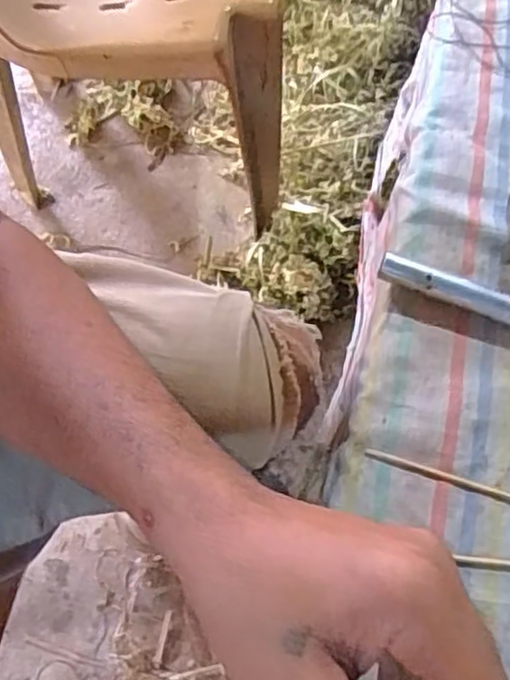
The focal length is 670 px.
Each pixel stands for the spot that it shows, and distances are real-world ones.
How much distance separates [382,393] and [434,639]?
0.730 ft

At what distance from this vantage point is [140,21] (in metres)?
0.74

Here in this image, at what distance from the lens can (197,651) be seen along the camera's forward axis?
2.735 feet

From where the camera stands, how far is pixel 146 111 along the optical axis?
3.667ft

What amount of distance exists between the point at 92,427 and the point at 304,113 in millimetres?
825

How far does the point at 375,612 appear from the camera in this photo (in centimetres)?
20.4

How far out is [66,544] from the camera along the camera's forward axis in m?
0.89

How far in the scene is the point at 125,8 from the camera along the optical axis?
0.75m

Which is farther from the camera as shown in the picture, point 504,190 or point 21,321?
point 504,190

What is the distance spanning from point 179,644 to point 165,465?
26.52 inches

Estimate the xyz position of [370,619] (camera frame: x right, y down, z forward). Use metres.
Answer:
(0.035, 0.085, 0.205)

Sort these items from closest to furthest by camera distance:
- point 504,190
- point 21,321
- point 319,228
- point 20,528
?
point 21,321 → point 20,528 → point 504,190 → point 319,228

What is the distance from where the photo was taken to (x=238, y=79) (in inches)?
29.90

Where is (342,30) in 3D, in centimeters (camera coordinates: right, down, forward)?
(12.4, -44.9, 100.2)

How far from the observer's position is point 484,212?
461 millimetres

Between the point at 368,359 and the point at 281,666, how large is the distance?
249mm

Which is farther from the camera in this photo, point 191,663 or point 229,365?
point 191,663

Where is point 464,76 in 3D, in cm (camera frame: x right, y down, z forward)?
(14.9, -18.9, 50.2)

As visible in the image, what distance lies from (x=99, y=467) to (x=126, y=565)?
0.67 m

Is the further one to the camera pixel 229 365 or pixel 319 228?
pixel 319 228

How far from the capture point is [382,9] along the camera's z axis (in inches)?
38.51

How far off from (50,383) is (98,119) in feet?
3.05

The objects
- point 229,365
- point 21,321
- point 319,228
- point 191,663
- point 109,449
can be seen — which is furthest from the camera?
point 319,228
